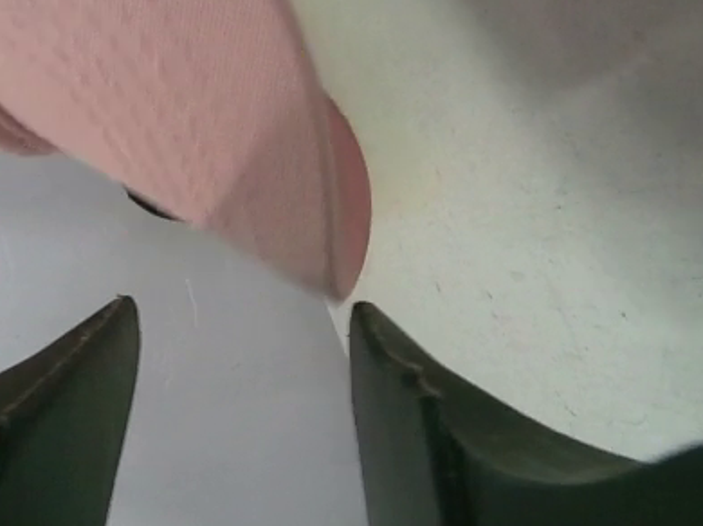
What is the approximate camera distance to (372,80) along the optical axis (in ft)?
1.101

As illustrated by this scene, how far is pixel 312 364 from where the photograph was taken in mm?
866

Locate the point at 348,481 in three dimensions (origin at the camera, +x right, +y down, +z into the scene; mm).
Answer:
(-5, 266, 872)

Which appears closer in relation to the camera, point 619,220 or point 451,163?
point 619,220

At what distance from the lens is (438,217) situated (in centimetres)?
32.4

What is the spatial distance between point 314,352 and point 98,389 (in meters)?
0.752

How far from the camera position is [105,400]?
124 mm

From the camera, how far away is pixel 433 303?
384mm

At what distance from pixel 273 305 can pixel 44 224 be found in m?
0.292

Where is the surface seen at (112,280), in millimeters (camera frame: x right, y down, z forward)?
(-287, 21, 823)

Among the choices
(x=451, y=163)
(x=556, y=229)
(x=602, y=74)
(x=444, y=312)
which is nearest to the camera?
(x=602, y=74)

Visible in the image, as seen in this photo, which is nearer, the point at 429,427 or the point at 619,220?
the point at 429,427

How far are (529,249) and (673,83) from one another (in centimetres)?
10.1

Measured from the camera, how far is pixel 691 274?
173 mm

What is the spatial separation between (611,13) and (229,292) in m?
0.724

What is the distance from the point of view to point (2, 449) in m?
0.076

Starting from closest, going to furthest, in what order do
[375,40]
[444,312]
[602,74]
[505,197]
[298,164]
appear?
[298,164] → [602,74] → [505,197] → [375,40] → [444,312]

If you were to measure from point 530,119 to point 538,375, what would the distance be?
4.54 inches

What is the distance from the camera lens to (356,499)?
2.864 feet

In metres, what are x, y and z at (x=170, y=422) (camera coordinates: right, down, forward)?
(-0.218, 0.191, 0.833)

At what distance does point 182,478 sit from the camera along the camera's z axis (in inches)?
32.87

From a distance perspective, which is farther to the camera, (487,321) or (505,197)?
(487,321)

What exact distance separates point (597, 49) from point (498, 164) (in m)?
0.076
